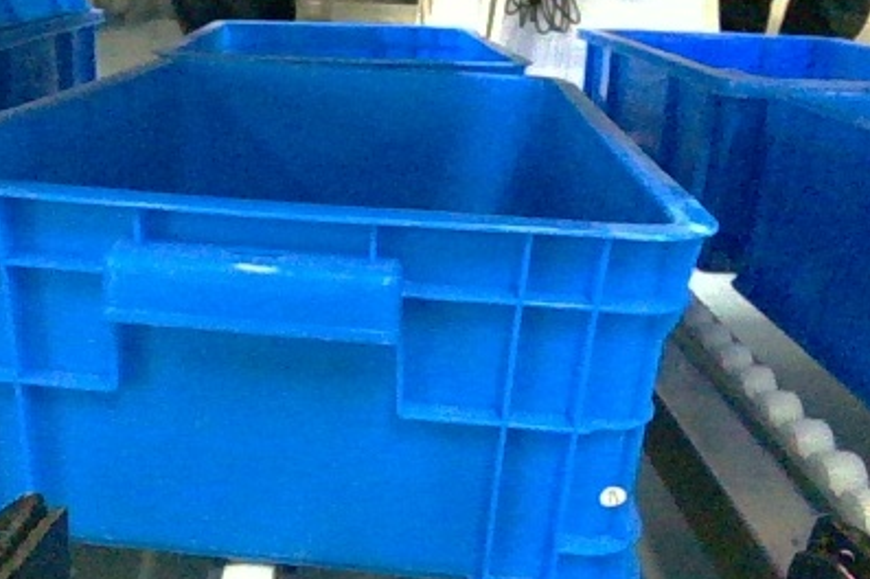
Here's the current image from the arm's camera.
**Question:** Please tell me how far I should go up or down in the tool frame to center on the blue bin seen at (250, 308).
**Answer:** 8.3 cm down

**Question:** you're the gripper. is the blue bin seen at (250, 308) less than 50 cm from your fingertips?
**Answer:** yes

